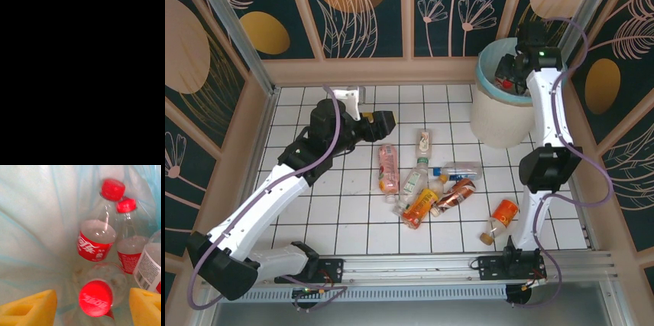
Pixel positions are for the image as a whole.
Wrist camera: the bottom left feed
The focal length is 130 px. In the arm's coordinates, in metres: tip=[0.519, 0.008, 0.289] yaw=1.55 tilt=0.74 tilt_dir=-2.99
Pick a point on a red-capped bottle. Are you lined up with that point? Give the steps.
Red-capped bottle: pixel (96, 297)
Spot straight below the gripper: (96, 293)
Offset right in the picture: about 0.000 m
Offset up in the picture: about -0.004 m
Picture right, in the arm's axes = (cos(yaw), sin(yaw)) = (cos(1.55), sin(1.55)) = (0.021, 1.000)
Picture up, in the arm's axes = (-sin(yaw), cos(yaw)) = (-1.000, 0.021)
Move = offset right * picture right + offset up * picture up = 0.000 * (0.021, 1.000) + (-0.004) * (-1.000, 0.021) = (0.004, 0.000) m
Goal = tip + move = (0.519, 0.008) + (0.004, 0.000) = (0.523, 0.008) m
Length of the move = sqrt(0.004^2 + 0.000^2) = 0.004 m
Lined up (within 0.02 m)? 0.004 < 0.02, so yes
